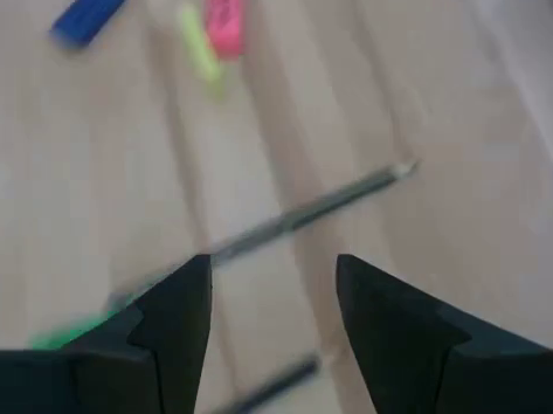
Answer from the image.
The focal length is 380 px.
Query: Along the approach direction, how far must the gripper still advance to reach the dark pencil at pixel (315, 208) (meters)?
Result: 0.082
Query: The dark pencil at pixel (315, 208): left or right of the hand?
Result: right
